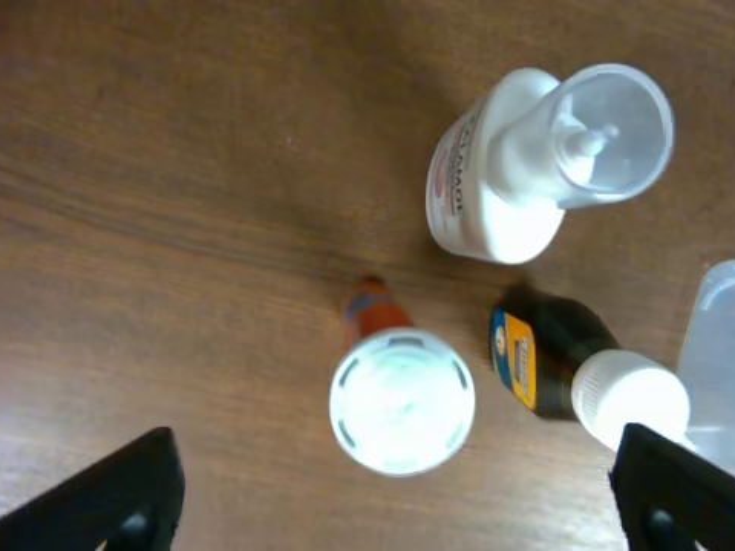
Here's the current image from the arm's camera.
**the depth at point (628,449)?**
0.087m

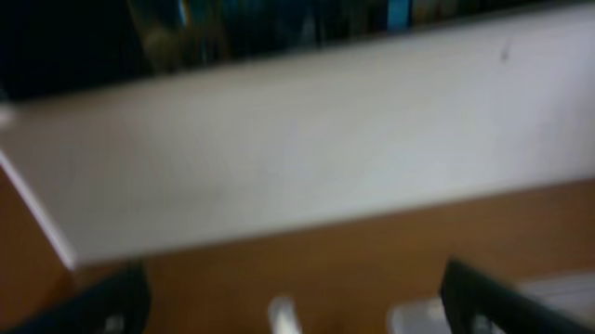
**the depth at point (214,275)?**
0.624m

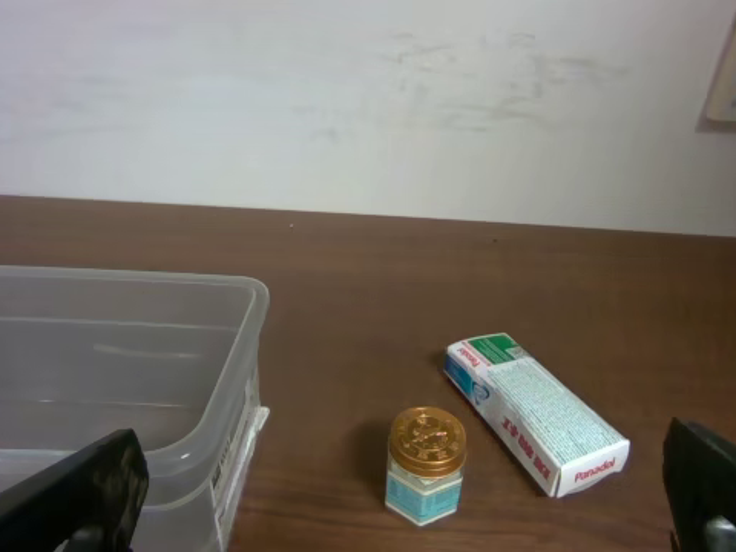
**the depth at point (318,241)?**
0.558m

